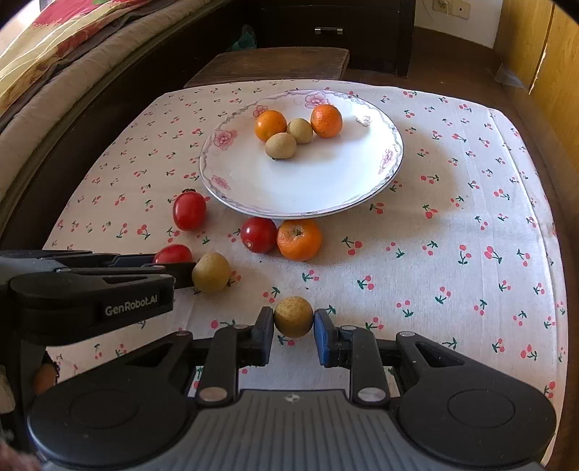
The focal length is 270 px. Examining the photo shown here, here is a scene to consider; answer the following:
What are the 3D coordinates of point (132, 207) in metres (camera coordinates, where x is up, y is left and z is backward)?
(0.049, 0.175, -0.255)

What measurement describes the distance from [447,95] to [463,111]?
2.066 feet

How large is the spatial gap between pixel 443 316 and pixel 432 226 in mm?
75

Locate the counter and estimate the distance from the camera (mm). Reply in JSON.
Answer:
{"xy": [470, 202], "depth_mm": 207}

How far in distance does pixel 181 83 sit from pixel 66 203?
0.391 metres

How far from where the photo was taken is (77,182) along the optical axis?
0.315 m

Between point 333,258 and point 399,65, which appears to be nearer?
point 333,258

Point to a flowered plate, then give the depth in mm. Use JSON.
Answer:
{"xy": [308, 196], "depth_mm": 226}

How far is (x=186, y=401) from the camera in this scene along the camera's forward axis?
52mm

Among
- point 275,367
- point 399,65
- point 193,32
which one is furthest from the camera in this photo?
point 399,65

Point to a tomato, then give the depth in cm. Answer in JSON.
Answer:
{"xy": [258, 234], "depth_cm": 19.7}

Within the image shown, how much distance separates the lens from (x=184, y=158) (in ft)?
0.933

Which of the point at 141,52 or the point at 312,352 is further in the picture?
the point at 141,52

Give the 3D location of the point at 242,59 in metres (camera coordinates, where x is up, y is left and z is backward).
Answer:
(0.363, 0.093, -0.412)

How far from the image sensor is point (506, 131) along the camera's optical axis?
0.803ft

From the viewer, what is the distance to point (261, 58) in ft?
1.322

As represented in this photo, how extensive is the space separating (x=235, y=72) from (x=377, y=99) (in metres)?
0.253

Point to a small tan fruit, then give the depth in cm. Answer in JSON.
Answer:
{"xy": [293, 316], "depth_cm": 13.8}

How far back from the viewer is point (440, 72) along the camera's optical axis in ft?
2.527

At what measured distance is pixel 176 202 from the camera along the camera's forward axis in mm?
219

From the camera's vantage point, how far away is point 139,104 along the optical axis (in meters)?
0.404
